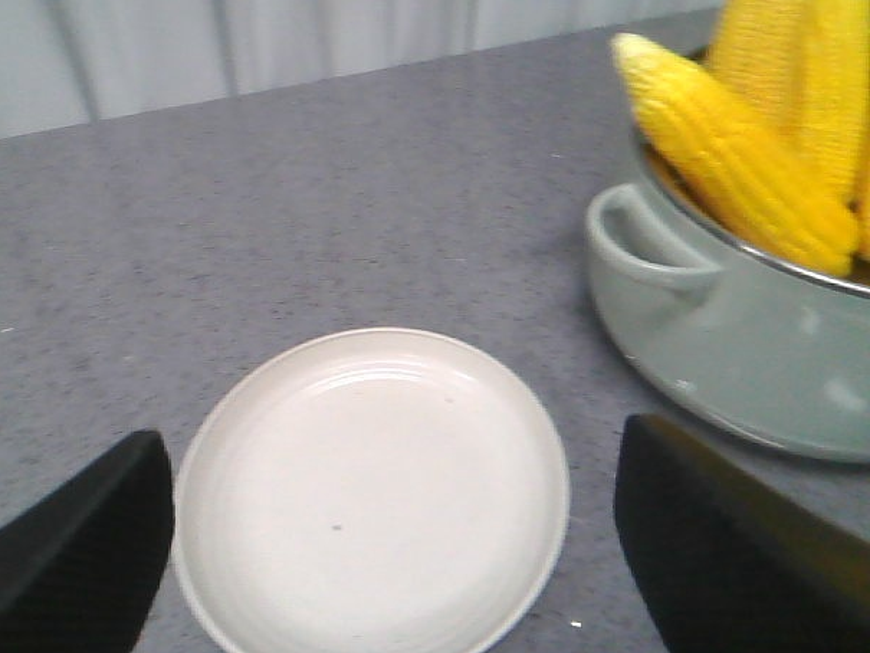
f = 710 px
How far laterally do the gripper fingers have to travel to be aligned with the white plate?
Best guess: 0.3 inches to the left.
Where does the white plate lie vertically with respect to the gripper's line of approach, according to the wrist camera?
I'd say 6.6 inches down.
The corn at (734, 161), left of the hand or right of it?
From what I can see, right.
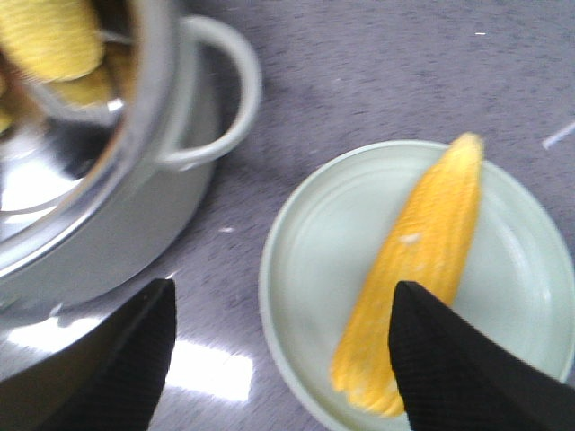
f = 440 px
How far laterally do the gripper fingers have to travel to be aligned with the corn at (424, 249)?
Best guess: 3.2 inches to the right.
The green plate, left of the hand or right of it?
From what I can see, right.
